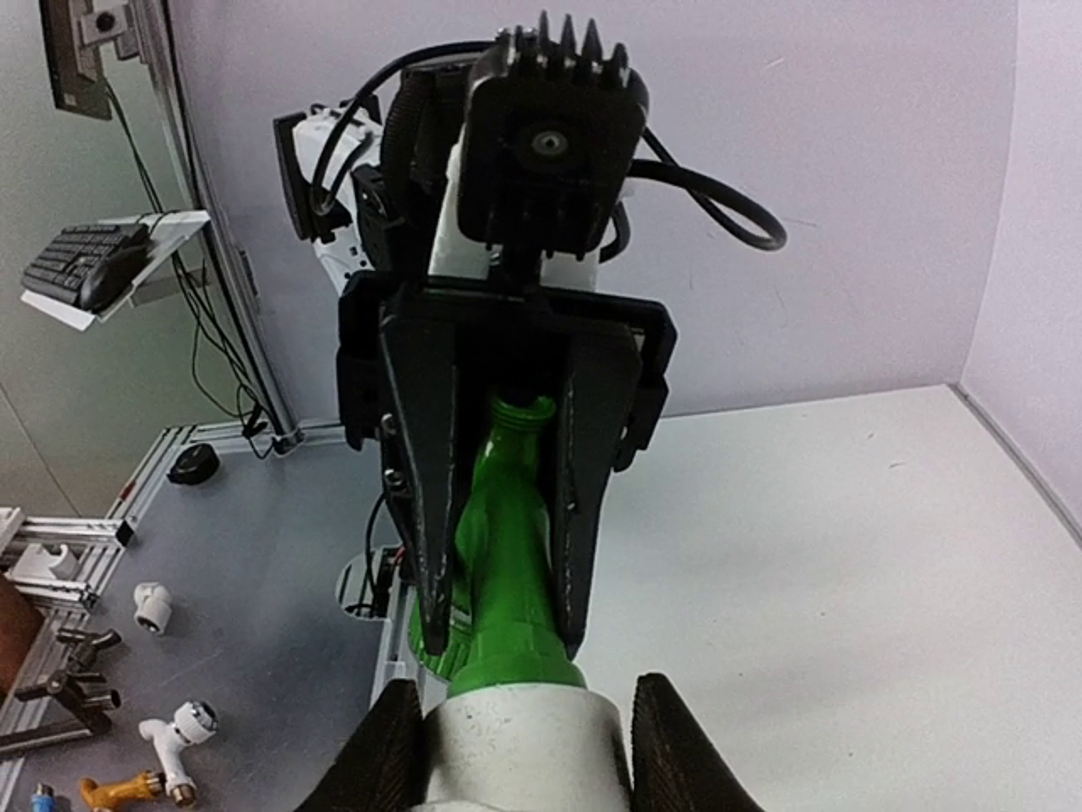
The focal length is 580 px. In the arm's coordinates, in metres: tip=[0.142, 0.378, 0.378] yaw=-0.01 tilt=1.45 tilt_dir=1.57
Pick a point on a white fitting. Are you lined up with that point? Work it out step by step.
White fitting: pixel (516, 751)
Where the gripper would land, going straight down: (541, 698)
Offset right in the image ~ -0.003 m
Offset up in the image ~ -0.014 m
Image right, in the arm's axes = (cos(yaw), sin(yaw)) = (cos(-0.01), sin(-0.01)) = (1.000, -0.010)
Image up, in the arm's axes = (-sin(yaw), cos(yaw)) = (0.010, 1.000)
Move = offset right * image right + offset up * image up = -0.003 * (1.000, -0.010) + (-0.014) * (0.010, 1.000) = (-0.003, -0.014) m
Goal = tip + move = (0.142, 0.378) + (-0.003, -0.014) = (0.139, 0.364) m
Length of the move = sqrt((-0.003)**2 + (-0.014)**2) = 0.014 m
Lined up (within 0.02 m)? 0.014 < 0.02, so yes
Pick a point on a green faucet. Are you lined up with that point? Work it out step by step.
Green faucet: pixel (509, 548)
Where the gripper would land, going straight down: (541, 698)
Offset right in the image ~ -0.005 m
Offset up in the image ~ 0.037 m
Image right, in the arm's axes = (cos(yaw), sin(yaw)) = (cos(-0.01), sin(-0.01)) = (1.000, -0.010)
Image up, in the arm's axes = (-sin(yaw), cos(yaw)) = (0.010, 1.000)
Move = offset right * image right + offset up * image up = -0.005 * (1.000, -0.010) + 0.037 * (0.010, 1.000) = (-0.005, 0.037) m
Goal = tip + move = (0.142, 0.378) + (-0.005, 0.037) = (0.137, 0.415) m
Length of the move = sqrt((-0.005)**2 + 0.037**2) = 0.037 m
Lined up (within 0.02 m)? 0.037 >= 0.02, so no
